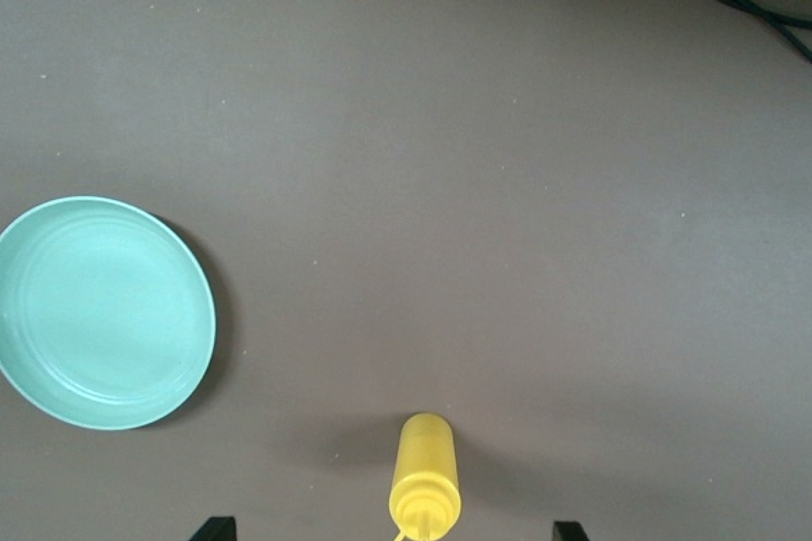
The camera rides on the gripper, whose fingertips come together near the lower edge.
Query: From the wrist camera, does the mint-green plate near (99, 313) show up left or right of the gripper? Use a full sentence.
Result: With the gripper as reference, the mint-green plate sits to the left.
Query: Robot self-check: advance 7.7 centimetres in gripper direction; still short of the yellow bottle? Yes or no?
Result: Yes
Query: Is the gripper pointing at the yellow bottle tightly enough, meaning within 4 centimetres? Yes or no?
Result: No
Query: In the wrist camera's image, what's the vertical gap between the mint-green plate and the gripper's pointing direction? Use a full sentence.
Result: In the eye-in-hand camera, the up/down gap between the gripper's aim and the mint-green plate is 4.3 centimetres up.
